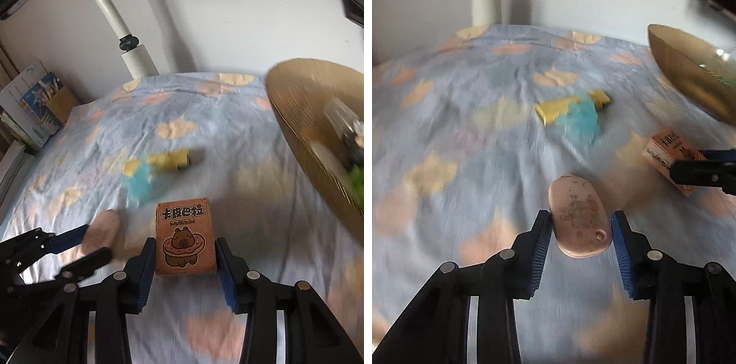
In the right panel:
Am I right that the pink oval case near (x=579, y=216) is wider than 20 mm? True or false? true
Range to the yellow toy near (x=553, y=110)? 180 mm
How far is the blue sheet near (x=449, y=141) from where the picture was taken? 155 mm
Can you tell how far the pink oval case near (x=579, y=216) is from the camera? 114 mm
